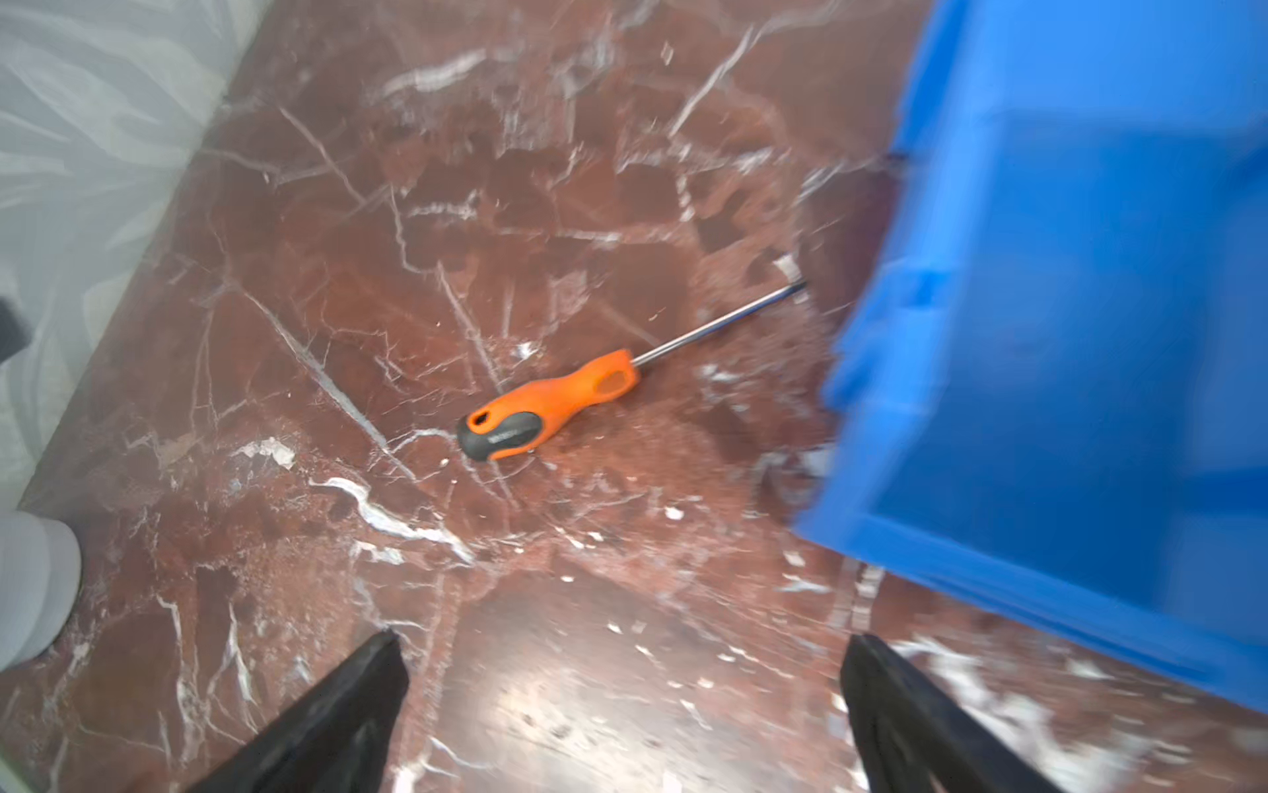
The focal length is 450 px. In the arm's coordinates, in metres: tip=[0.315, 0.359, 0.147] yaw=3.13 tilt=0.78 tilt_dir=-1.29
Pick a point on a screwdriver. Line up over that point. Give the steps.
Screwdriver: pixel (542, 405)
Spot straight below the gripper: (688, 582)
Gap right in the picture ~ -0.068 m
Gap up in the picture ~ 0.081 m
Picture right, in the arm's axes = (cos(yaw), sin(yaw)) = (cos(3.13), sin(3.13)) = (-1.000, 0.012)
Picture up, in the arm's axes = (-sin(yaw), cos(yaw)) = (-0.012, -1.000)
Move = gap right * picture right + gap up * picture up = -0.068 * (-1.000, 0.012) + 0.081 * (-0.012, -1.000) = (0.067, -0.082) m
New position = tip + move = (0.315, 0.359) + (0.067, -0.082) = (0.382, 0.277) m
Distance to move = sqrt(0.067**2 + (-0.082)**2) = 0.106 m
Lined up before moving (within 0.02 m)? 0.106 >= 0.02, so no
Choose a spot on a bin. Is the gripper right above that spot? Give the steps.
Bin: pixel (1064, 344)
Spot straight below the gripper: (688, 582)
Gap right in the picture ~ 0.175 m
Gap up in the picture ~ 0.099 m
Picture right, in the arm's axes = (cos(yaw), sin(yaw)) = (cos(3.13), sin(3.13)) = (-1.000, 0.012)
Picture up, in the arm's axes = (-sin(yaw), cos(yaw)) = (-0.012, -1.000)
Move = gap right * picture right + gap up * picture up = 0.175 * (-1.000, 0.012) + 0.099 * (-0.012, -1.000) = (-0.176, -0.097) m
New position = tip + move = (0.315, 0.359) + (-0.176, -0.097) = (0.139, 0.262) m
Distance to move = sqrt((-0.176)**2 + (-0.097)**2) = 0.201 m
Lined up (within 0.02 m)? 0.201 >= 0.02, so no
